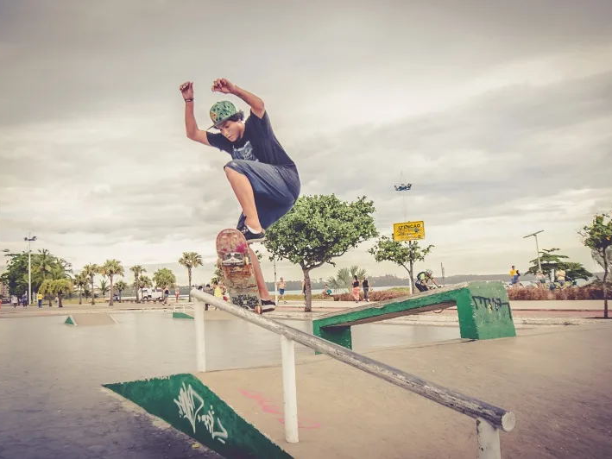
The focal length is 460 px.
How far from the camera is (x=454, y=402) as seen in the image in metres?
2.13

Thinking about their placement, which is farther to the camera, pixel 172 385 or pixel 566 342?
pixel 566 342

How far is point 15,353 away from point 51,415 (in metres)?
7.39

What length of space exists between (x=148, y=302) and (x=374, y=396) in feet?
246

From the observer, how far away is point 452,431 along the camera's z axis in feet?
10.6

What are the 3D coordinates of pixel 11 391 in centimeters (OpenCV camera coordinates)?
(-415, 228, 660)

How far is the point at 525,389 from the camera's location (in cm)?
419

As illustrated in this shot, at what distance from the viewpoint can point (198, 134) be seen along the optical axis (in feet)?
21.8

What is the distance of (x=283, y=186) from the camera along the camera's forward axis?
6.24 m

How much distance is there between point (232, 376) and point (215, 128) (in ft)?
12.0

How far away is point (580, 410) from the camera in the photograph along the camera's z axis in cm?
372

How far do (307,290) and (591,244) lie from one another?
631 inches

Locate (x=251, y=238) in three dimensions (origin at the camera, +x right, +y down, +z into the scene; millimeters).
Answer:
(-692, 115, 5876)

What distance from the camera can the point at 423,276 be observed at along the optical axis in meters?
18.4

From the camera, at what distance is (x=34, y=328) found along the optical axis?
68.2 feet

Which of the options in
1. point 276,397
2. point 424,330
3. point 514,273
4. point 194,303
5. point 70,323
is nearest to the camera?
point 276,397

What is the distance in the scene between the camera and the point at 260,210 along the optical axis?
6053 millimetres

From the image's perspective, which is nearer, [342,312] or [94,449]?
[94,449]

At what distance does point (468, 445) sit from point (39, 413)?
467 centimetres

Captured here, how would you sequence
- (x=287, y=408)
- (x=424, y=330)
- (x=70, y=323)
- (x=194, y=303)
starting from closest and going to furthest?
1. (x=287, y=408)
2. (x=194, y=303)
3. (x=424, y=330)
4. (x=70, y=323)

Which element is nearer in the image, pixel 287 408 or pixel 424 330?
pixel 287 408

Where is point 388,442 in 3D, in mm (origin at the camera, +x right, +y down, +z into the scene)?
(554, 1420, 3045)

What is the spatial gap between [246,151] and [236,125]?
38 centimetres
